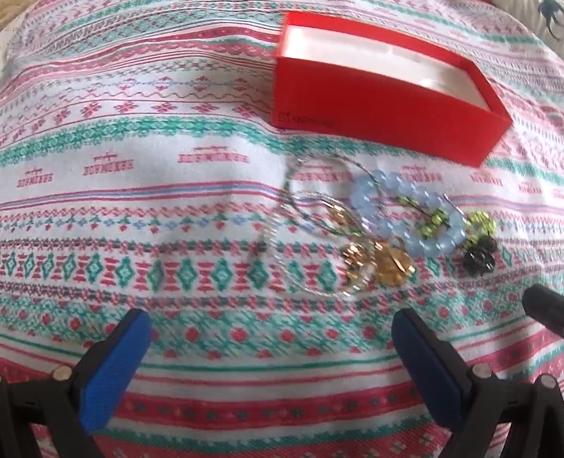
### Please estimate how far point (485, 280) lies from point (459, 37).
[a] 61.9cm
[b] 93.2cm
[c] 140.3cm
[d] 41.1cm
d

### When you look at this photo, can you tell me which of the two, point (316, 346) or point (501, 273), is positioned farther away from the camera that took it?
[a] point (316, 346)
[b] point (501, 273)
b

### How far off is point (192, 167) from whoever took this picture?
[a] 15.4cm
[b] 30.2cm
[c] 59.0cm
a

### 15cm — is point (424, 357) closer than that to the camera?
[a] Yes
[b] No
a

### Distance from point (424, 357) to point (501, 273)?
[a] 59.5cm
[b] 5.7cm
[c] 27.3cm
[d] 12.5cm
d

